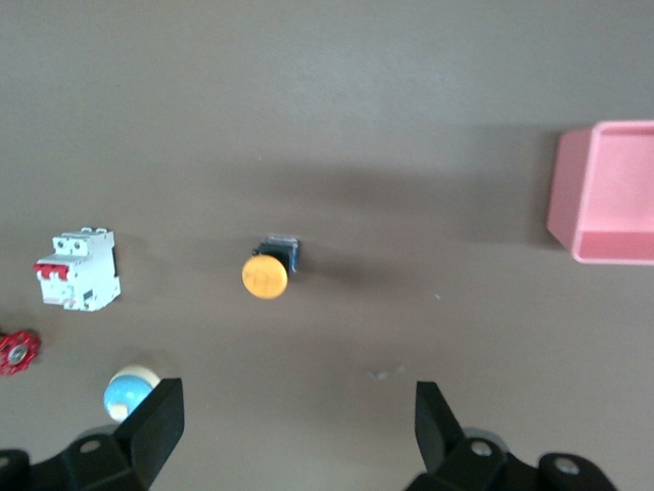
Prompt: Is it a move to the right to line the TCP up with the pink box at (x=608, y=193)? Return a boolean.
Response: true

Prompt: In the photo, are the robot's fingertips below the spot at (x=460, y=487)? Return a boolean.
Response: False.

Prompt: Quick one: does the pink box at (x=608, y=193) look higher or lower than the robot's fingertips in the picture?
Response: The pink box at (x=608, y=193) is higher in the picture.

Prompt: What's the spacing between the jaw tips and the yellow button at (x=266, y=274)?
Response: About 0.185 metres straight-line.

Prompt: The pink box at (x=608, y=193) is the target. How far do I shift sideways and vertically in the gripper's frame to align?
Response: Move 0.273 metres to the right and 0.085 metres up.

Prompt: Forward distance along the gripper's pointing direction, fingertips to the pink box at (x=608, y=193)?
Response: It's 0.210 metres.

